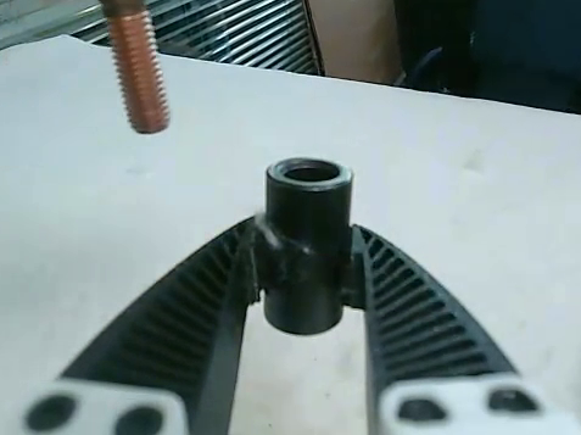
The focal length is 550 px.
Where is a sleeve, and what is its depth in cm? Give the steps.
Pixel: (308, 233)
Edge pixels: (303, 157), (303, 334)
Span in pixels = 334 - 157 = 177 px
Actual span ~ 4.3 cm
Distance from the camera = focal length * actual span / span in pixels = 550 * 4.3 / 177 = 13.4 cm
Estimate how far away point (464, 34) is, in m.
0.613
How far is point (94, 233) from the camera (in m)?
0.346
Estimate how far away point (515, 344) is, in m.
0.247
